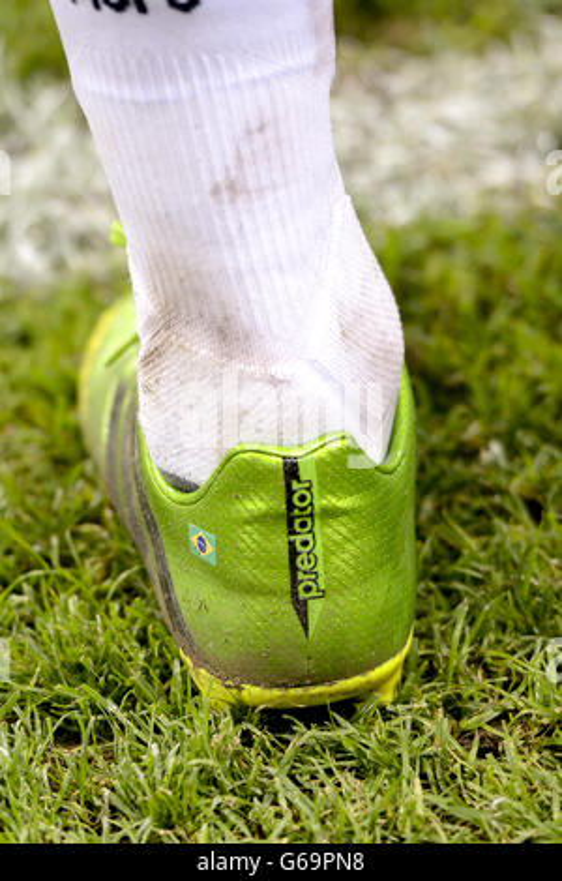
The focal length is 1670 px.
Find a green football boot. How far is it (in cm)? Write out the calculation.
Location: (265, 546)
Opposite edges: (81, 373), (399, 673)
Span in the image = sqrt((399 - 81)^2 + (673 - 373)^2) = 437 px
Physical span: about 13.0 cm
Depth = focal length * physical span / span in the image = 1670 * 13.0 / 437 = 49.7 cm
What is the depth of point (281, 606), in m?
0.491
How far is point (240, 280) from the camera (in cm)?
47.2
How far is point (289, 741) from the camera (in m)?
0.512
